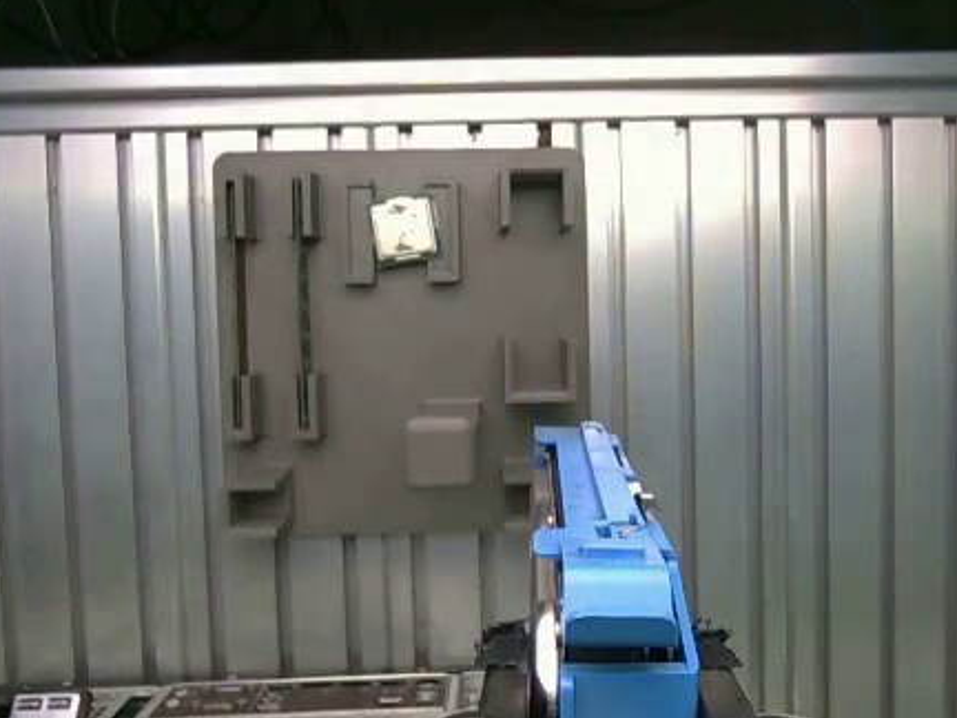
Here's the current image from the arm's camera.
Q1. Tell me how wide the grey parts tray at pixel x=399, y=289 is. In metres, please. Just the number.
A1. 0.204

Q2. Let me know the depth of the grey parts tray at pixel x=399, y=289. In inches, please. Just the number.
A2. 19.4

